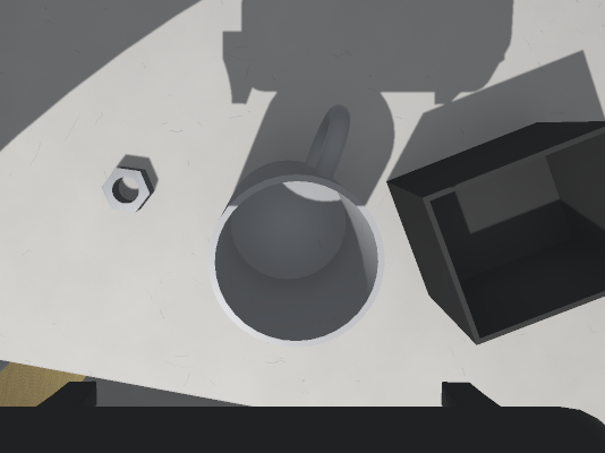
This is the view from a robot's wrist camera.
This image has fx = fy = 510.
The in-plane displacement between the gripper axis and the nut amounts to 10 centimetres left and 4 centimetres up.
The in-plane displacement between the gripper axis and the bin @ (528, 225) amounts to 17 centimetres right and 2 centimetres up.
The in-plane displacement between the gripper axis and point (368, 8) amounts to 6 centimetres right and 15 centimetres up.
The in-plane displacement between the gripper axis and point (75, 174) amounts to 12 centimetres left and 5 centimetres up.
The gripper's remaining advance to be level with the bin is 17 centimetres.
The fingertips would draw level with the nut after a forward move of 16 centimetres.
